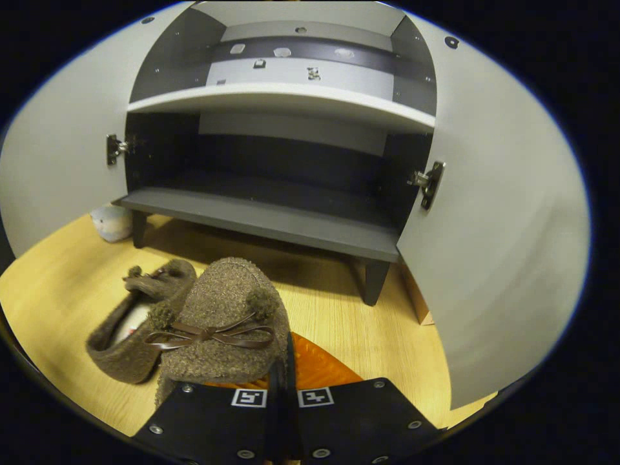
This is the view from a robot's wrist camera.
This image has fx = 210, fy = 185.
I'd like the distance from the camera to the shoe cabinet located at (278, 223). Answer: 26.9 cm.
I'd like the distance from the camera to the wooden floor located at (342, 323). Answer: 28.2 cm.
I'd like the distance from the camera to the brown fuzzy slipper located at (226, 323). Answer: 12.4 cm.
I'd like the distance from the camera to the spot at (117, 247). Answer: 29.5 cm.
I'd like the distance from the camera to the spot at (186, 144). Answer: 42.0 cm.
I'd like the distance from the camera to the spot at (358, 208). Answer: 39.0 cm.
